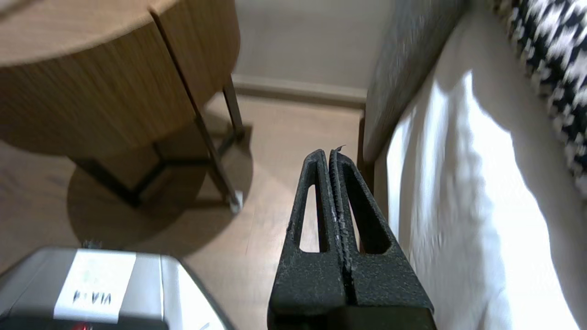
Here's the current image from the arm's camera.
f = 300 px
How far away from the viewer does the surface at (x=243, y=161) sit?
=> 88.7 cm
How far away from the viewer does the surface at (x=33, y=38) sit?
=> 26.5 cm
How far away from the viewer does the surface at (x=193, y=222) sit?
=> 77.7 cm
How far away from the viewer does the surface at (x=262, y=99) sit?
=> 103.5 cm
How far away from the viewer does the surface at (x=459, y=94) sit?
=> 31.6 cm
How far away from the viewer does the surface at (x=158, y=249) sit?
=> 74.0 cm
Compute the depth of the surface at (x=447, y=175) in camera coordinates.
=> 31.7 cm
Say how far the surface at (x=33, y=38) is from the surface at (x=158, y=249).
=> 58.9 cm
